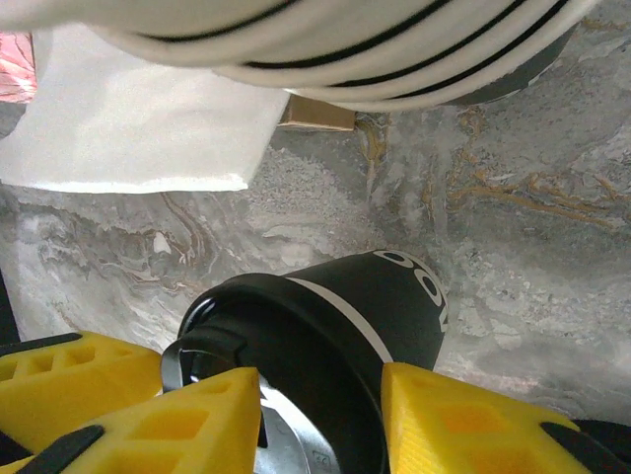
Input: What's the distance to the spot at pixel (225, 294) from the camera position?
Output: The camera is 11.9 centimeters from the spot at pixel (225, 294).
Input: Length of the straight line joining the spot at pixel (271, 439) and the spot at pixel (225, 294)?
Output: Best guess: 4.3 centimeters.
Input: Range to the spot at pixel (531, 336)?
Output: Its depth is about 17.9 centimeters.
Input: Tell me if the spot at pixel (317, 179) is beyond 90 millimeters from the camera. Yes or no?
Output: yes
